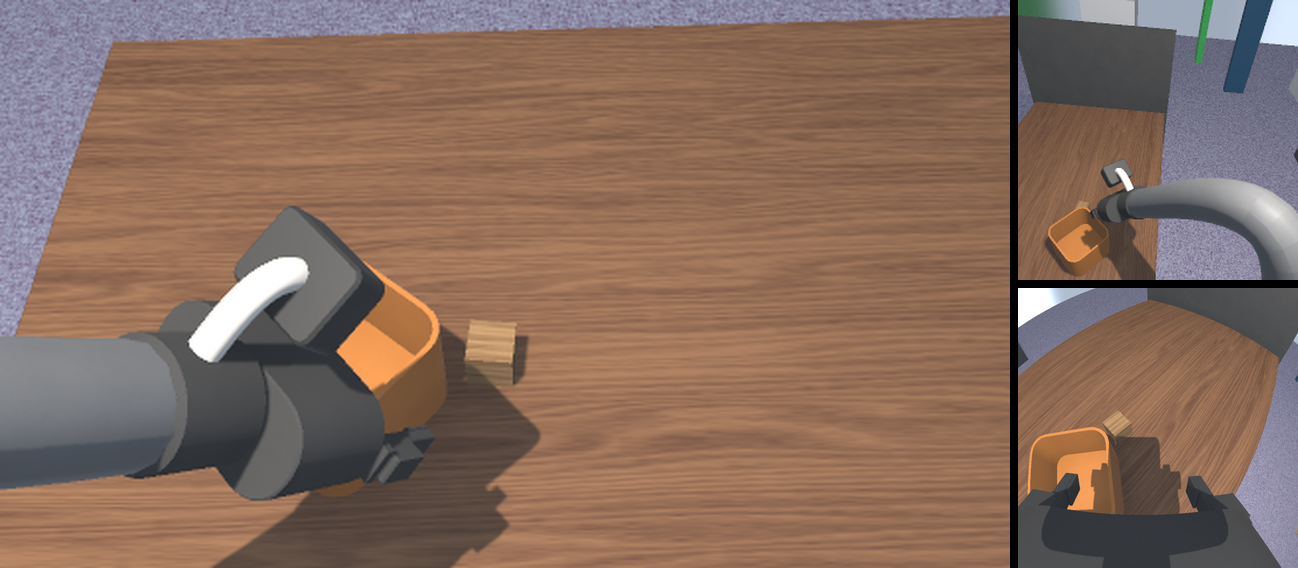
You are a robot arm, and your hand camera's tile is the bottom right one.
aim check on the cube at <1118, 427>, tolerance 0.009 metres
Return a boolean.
false
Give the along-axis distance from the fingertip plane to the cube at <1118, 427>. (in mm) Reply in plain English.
The fingertips would draw even with the cube at <1118, 427> after a forward move of 141 millimetres.
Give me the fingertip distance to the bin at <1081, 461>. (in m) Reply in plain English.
The Euclidean distance from the gripper fingertips to the bin at <1081, 461> is 0.166 metres.
